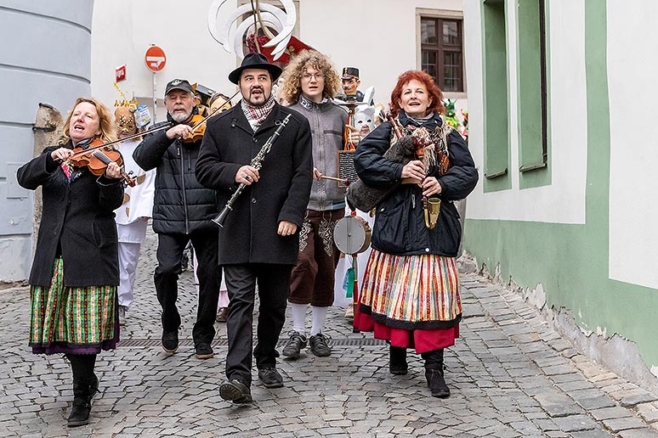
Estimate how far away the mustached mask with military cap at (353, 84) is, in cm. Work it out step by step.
Edge pixels: (348, 67), (355, 102)
Physical size: about 27.9 cm
Size in the image = sqrt((355 - 348)^2 + (102 - 67)^2) = 36 px
Focal length: about 1020 px
Distance from the camera = focal length * physical size / size in the image = 1020 * 27.9 / 36 = 790.5 cm
